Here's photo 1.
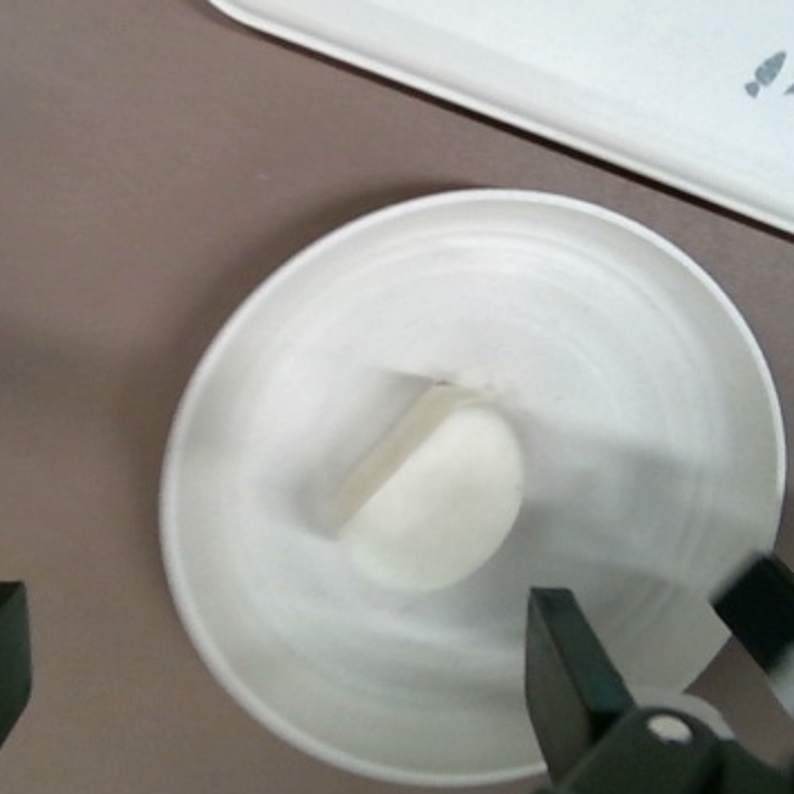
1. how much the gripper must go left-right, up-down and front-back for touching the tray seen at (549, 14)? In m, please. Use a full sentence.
Measured from the fingertips in the gripper frame, the tray seen at (549, 14) lies 0.08 metres right, 0.14 metres up and 0.11 metres forward.
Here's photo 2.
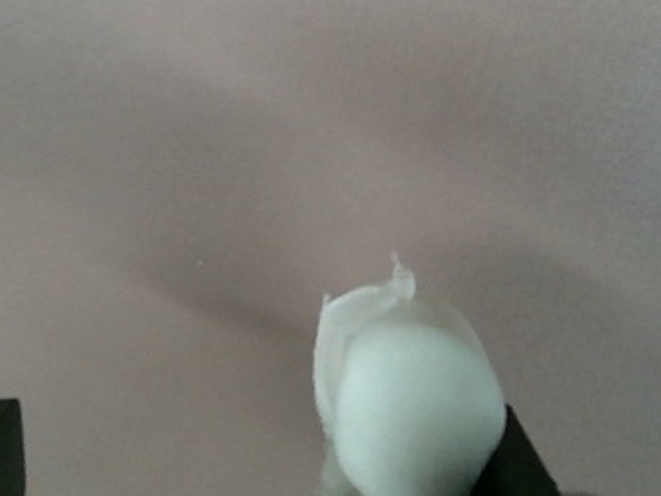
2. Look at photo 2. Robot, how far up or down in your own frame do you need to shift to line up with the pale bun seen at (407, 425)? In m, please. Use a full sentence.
The TCP, moving up or down in the tool frame to center on the pale bun seen at (407, 425), needs to go 0.02 metres up.
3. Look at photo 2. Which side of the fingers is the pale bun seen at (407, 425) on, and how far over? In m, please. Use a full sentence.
Lining my fingers up with the pale bun seen at (407, 425) takes a sideways move of 0.03 metres right.
